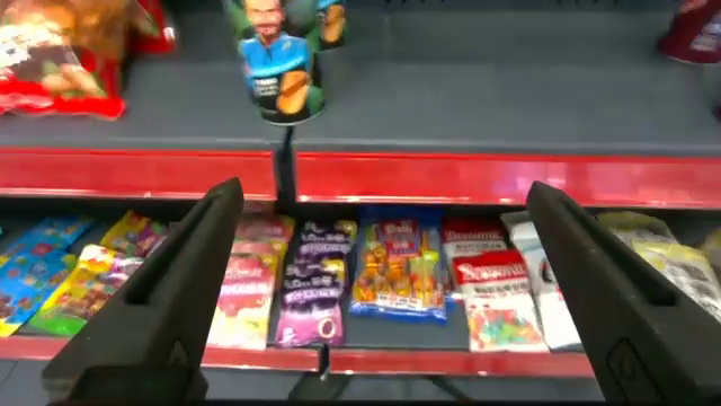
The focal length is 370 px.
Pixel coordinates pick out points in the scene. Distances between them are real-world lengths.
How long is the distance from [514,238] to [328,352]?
38.5cm

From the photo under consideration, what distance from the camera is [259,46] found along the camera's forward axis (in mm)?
269

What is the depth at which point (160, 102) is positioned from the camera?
34.5 cm

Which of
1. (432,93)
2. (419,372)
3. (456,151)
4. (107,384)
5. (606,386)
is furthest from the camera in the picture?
(419,372)

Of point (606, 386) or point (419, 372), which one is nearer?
point (606, 386)

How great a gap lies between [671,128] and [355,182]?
0.268 meters

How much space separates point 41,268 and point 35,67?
1.916ft

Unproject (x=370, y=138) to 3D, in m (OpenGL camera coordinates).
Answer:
(0.008, 0.057, -0.298)

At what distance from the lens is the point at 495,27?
45.6 cm

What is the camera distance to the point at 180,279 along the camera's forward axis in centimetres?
8.5

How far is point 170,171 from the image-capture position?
1.007 ft

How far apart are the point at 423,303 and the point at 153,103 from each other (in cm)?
47.8

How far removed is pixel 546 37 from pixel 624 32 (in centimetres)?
10.0

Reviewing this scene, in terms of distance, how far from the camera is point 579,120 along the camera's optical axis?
317mm

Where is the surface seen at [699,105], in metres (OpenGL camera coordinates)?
(0.304, 0.094, -0.332)

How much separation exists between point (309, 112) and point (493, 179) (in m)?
0.161

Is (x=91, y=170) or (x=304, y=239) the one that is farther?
(x=304, y=239)

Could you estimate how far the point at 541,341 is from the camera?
0.606 meters

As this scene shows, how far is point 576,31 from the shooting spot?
448 millimetres

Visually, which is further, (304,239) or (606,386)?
(304,239)

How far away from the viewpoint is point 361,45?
0.424 m

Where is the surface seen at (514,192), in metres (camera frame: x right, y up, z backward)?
(0.123, 0.014, -0.297)

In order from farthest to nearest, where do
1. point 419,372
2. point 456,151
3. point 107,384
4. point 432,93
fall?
point 419,372 > point 432,93 > point 456,151 > point 107,384
